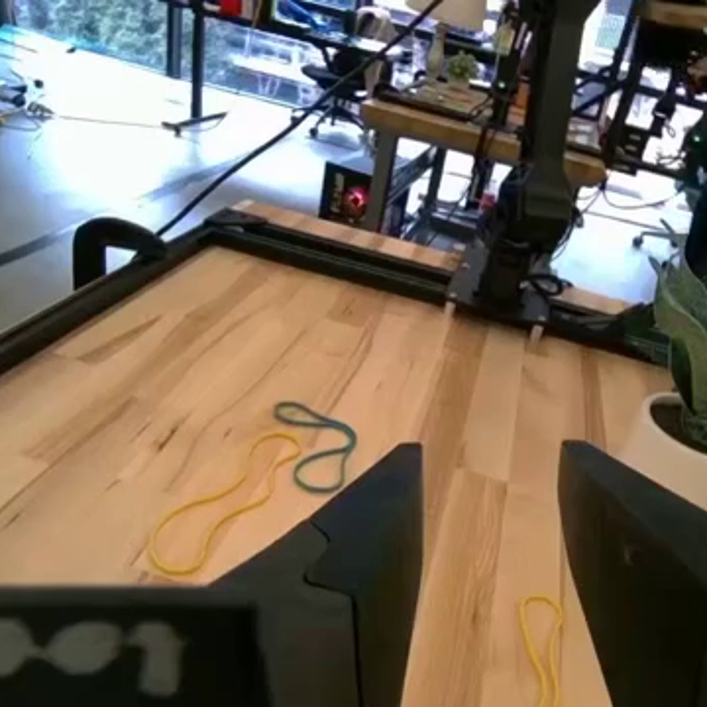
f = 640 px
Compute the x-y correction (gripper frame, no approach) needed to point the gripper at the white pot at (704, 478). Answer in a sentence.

In the tool frame, pointing the fingers straight at the white pot at (704, 478) calls for a shift of 19.2 cm to the right and 19.7 cm down.

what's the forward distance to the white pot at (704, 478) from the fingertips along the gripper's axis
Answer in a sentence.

For the fingertips to be even with the white pot at (704, 478), the arm must advance 33.4 cm.

